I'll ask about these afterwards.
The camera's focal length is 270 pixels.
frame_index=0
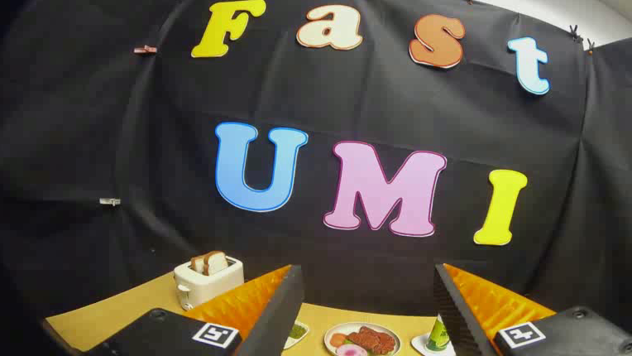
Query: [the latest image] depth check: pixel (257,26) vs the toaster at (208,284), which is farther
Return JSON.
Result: {"result": "pixel (257,26)"}
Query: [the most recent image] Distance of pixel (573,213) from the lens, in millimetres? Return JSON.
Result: {"result_mm": 611}
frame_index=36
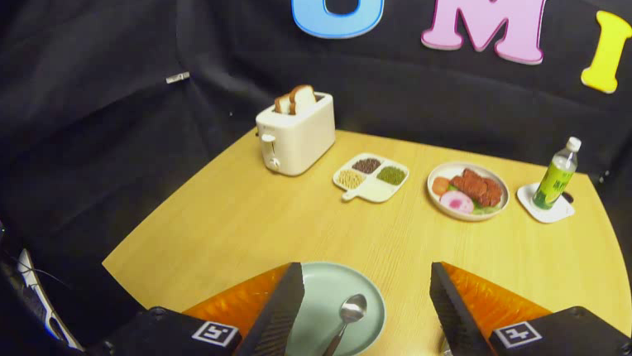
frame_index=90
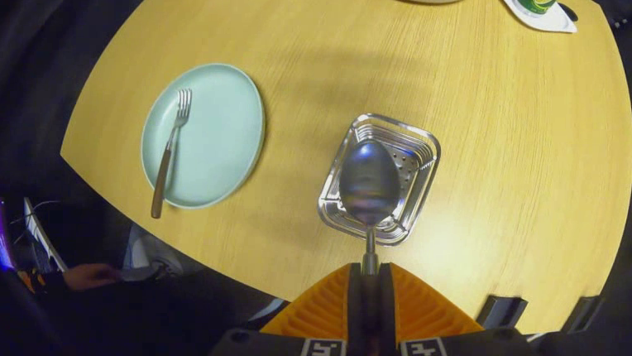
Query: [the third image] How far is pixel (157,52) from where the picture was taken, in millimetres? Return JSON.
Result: {"result_mm": 403}
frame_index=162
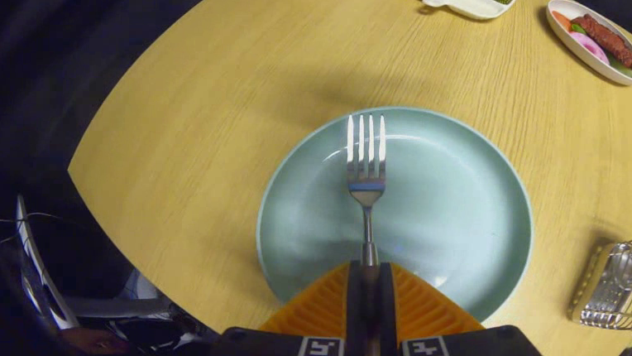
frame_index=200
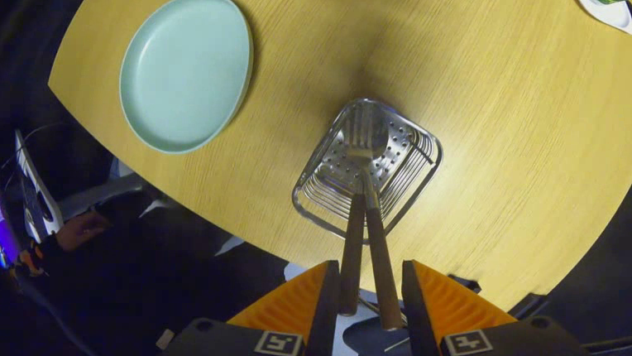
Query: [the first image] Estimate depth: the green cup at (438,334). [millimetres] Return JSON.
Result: {"result_mm": 496}
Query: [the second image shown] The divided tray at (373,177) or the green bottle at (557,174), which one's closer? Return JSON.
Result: {"result": "green bottle"}
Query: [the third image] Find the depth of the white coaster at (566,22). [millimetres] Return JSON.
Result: {"result_mm": 222}
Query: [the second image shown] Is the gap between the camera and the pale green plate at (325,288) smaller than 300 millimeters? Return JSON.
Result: {"result": false}
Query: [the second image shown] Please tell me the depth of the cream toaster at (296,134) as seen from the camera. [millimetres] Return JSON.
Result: {"result_mm": 632}
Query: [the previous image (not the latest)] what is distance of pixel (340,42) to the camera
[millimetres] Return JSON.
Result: {"result_mm": 278}
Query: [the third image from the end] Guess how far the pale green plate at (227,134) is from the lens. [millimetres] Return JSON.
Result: {"result_mm": 332}
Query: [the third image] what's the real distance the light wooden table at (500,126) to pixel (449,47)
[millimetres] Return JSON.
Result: {"result_mm": 138}
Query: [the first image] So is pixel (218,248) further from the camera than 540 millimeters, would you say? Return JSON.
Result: {"result": true}
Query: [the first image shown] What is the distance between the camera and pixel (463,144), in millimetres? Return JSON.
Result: {"result_mm": 719}
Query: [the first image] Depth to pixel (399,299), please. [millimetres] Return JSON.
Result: {"result_mm": 799}
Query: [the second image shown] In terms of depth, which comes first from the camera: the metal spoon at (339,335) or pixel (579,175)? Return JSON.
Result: {"result": "metal spoon at (339,335)"}
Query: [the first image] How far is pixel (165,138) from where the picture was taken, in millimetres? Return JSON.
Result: {"result_mm": 935}
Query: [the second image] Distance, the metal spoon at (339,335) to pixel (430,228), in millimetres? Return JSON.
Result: {"result_mm": 301}
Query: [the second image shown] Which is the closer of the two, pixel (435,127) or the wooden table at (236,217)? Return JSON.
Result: {"result": "wooden table at (236,217)"}
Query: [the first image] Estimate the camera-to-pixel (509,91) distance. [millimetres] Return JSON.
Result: {"result_mm": 669}
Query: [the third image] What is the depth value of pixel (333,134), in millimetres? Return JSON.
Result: {"result_mm": 306}
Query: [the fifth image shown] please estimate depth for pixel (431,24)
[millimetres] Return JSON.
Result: {"result_mm": 209}
